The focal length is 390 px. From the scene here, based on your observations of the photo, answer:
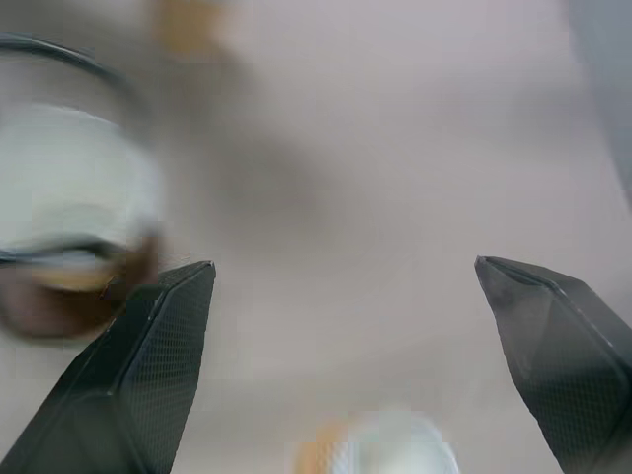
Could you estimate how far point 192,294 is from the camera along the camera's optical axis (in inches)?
3.32

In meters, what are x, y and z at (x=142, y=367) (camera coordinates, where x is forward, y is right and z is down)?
(0.062, -0.027, 0.021)

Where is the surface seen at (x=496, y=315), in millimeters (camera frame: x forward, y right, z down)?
(93, 44, 18)

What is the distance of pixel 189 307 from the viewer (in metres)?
0.083

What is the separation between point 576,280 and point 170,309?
0.077 meters

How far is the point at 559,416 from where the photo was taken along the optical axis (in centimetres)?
7.1

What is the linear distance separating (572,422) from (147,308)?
7.7cm

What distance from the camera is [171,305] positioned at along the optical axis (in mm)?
72

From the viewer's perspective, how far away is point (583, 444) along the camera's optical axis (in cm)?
6.6

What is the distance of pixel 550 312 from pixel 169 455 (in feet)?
0.245

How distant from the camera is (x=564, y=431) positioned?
0.229ft

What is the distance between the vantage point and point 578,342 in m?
0.066

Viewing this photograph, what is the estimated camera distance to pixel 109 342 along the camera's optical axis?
0.205 ft

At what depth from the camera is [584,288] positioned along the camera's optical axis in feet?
0.238

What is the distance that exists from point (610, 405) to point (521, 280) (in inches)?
1.08

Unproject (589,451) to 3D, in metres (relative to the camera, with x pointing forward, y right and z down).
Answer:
(0.065, 0.046, 0.035)
